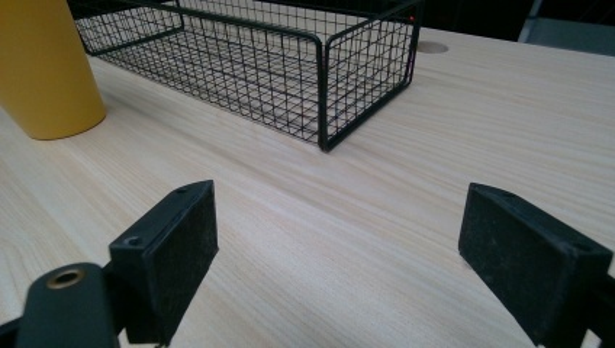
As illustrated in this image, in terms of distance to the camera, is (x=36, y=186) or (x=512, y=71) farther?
(x=512, y=71)

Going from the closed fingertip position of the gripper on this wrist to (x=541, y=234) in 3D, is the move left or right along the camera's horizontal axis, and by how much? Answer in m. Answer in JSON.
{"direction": "right", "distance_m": 0.038}

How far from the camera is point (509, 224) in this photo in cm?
7.0

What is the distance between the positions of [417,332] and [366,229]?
0.06 metres

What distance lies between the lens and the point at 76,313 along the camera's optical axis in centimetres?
4.4

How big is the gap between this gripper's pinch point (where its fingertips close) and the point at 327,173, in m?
0.10

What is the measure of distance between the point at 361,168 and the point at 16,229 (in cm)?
20.6

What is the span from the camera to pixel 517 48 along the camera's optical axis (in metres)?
0.39

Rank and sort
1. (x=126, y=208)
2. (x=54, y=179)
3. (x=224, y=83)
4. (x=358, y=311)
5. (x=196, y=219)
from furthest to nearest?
1. (x=224, y=83)
2. (x=54, y=179)
3. (x=126, y=208)
4. (x=358, y=311)
5. (x=196, y=219)

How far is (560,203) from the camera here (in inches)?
7.09

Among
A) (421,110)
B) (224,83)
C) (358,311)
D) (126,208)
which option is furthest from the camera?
(224,83)

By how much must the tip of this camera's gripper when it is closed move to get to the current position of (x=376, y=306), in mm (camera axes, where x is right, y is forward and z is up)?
(21, 24, -51)

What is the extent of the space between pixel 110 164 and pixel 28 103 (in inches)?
3.13

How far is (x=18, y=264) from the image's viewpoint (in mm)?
158

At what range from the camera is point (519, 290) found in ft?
0.22

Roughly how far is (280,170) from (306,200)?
3.5 cm

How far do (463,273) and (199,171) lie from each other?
16.7 centimetres

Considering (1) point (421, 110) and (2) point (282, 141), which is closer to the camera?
(2) point (282, 141)

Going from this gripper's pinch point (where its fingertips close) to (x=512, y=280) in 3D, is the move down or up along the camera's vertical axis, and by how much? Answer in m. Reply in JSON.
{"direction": "down", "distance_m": 0.017}

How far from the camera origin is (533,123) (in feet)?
0.82

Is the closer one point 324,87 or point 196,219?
point 196,219

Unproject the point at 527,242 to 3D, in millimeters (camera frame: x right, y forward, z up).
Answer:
(46, 65, -14)

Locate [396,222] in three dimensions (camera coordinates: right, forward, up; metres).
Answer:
(0.049, 0.173, -0.027)

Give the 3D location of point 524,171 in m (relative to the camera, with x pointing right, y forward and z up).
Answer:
(0.141, 0.203, 0.001)

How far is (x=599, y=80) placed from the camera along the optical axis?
1.012ft

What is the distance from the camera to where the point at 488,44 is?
40.3cm

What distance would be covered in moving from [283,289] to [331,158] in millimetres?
103
